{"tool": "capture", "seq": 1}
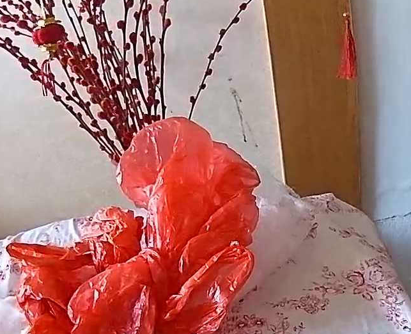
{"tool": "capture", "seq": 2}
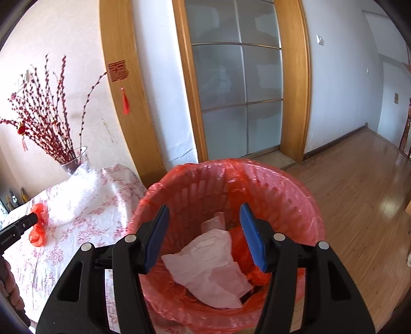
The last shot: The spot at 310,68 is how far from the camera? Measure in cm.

87.0

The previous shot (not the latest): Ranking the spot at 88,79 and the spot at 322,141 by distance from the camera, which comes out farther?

spot at 322,141

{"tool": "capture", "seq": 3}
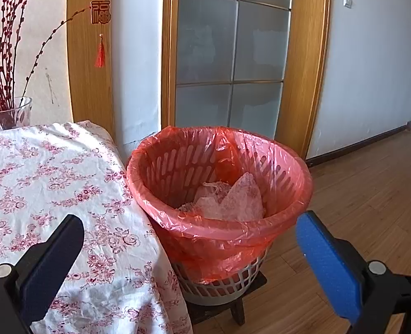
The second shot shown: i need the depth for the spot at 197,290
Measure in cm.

18.6

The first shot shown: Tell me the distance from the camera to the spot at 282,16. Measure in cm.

70.1

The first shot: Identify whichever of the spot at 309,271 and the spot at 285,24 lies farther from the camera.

spot at 285,24

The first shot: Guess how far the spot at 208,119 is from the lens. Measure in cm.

81.5

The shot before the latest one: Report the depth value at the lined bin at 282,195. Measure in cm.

25.7

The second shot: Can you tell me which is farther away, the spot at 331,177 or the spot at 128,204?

spot at 331,177

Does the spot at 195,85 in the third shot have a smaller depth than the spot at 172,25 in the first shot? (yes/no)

no

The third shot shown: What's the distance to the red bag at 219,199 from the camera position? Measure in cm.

45.3

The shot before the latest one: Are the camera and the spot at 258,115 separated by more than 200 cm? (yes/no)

no

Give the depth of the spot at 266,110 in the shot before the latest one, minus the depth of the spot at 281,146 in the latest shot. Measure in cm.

85.3

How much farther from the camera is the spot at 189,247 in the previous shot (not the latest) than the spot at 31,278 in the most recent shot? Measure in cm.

20.6

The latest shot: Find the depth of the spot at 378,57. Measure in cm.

165.9

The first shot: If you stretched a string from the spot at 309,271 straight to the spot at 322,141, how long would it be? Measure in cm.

52.3

